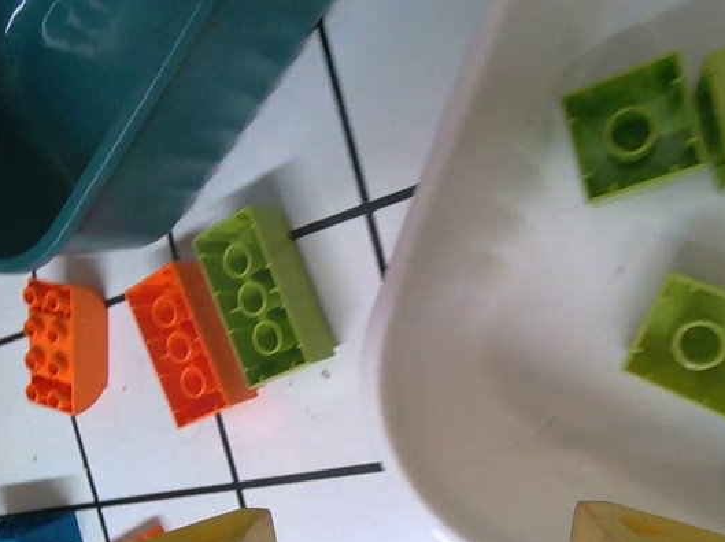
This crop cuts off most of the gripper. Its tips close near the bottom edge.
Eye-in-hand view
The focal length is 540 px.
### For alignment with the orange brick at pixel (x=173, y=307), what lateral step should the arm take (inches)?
left 3.9 inches

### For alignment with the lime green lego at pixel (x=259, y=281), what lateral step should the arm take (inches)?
left 2.3 inches

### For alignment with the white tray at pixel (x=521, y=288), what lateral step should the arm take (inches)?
right 1.4 inches

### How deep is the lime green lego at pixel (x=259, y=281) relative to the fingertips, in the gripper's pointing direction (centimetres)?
about 12.5 centimetres

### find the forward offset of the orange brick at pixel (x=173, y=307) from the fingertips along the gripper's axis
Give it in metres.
about 0.135 metres

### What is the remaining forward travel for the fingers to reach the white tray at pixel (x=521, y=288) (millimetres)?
about 107 millimetres

